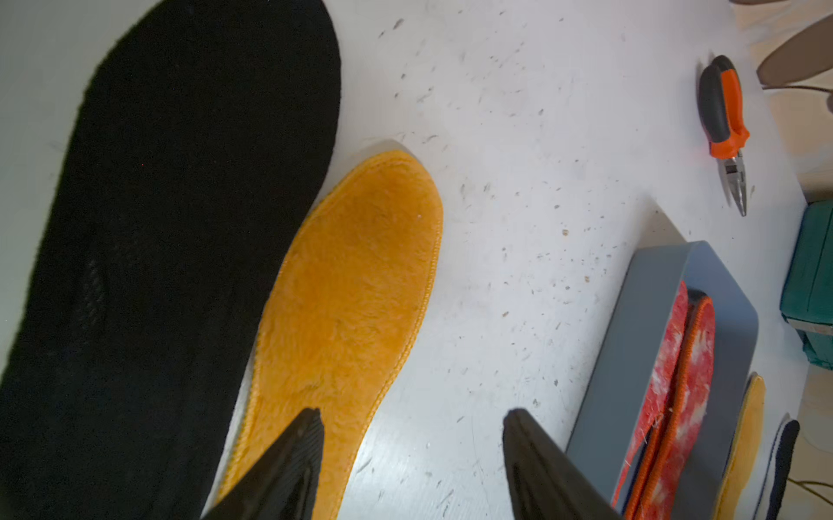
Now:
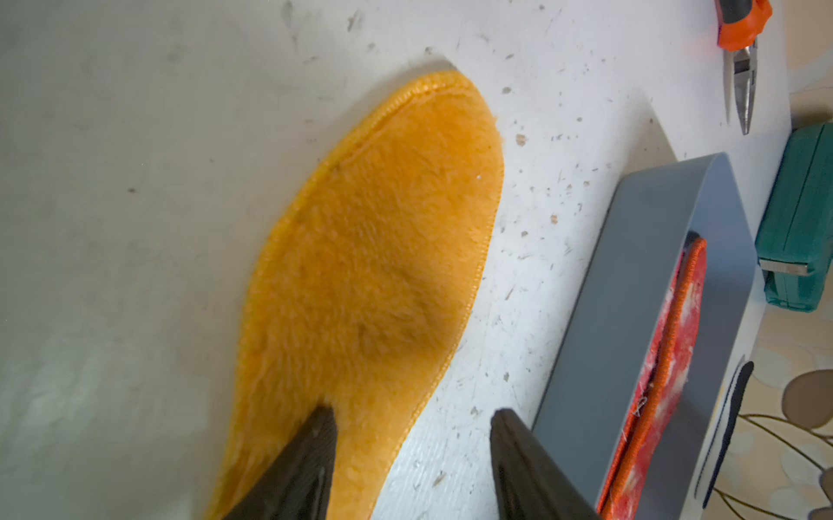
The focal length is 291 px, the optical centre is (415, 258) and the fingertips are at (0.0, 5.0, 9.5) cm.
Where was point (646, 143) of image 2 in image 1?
[654, 227]
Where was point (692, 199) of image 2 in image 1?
[678, 273]
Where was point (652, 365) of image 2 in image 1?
[667, 390]
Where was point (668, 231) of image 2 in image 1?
[661, 294]
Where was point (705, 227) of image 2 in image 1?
[707, 289]
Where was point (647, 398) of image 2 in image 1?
[664, 417]
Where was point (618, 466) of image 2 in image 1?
[647, 477]
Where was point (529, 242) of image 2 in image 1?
[570, 293]
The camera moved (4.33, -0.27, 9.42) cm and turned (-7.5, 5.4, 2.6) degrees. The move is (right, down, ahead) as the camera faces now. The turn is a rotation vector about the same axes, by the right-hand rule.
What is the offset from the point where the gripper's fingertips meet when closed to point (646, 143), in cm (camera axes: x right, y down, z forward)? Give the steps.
Match in image 1: (654, 227)
Lens distortion: small, but non-square pixels can throw off triangulation
Depth by eye: about 19.2 cm
Right of the camera: about 15.3 cm
Down from the camera: about -7.2 cm
Offset = (right, down, depth) - fingertips = (15.3, -7.2, 19.2) - (0.0, 5.0, 9.5) = (15.3, -12.2, 9.7) cm
Between the fingers? no
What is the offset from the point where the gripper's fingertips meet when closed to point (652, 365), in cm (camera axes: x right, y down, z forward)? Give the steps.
Match in image 1: (667, 390)
Lens distortion: small, but non-square pixels can throw off triangulation
Depth by eye: about 19.9 cm
Right of the camera: about 16.3 cm
Down from the camera: about 6.9 cm
Offset = (right, down, depth) - fingertips = (16.3, 6.9, 19.9) - (0.0, 5.0, 9.5) = (16.3, 1.9, 10.4) cm
Between the fingers? no
